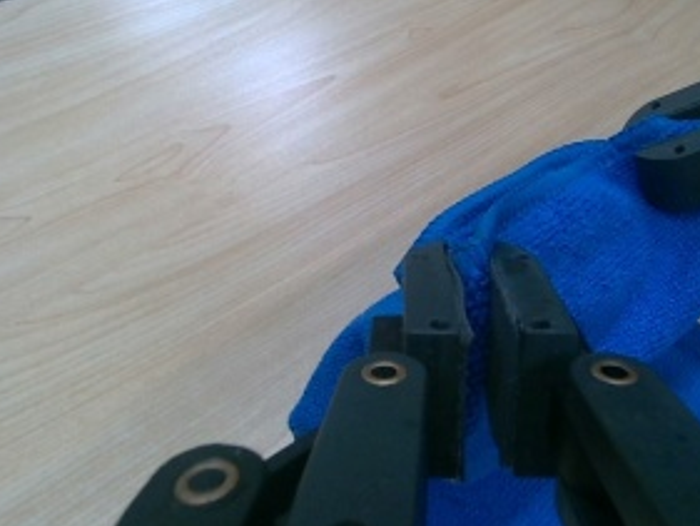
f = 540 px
- camera depth of the spot at pixel [175, 235]: 24.4cm.
- distance from camera to the spot at pixel [584, 71]: 32.6cm.
- the spot at pixel [46, 417] z distance from camera: 19.5cm.
- true distance the spot at pixel [80, 367] to the spot at pixel [208, 312]: 4.7cm.
- depth separation the spot at pixel [414, 380] to the spot at pixel [80, 367]: 14.1cm.
- the spot at pixel [237, 412] depth: 19.5cm.
- depth at the spot at pixel [208, 312]: 22.0cm.
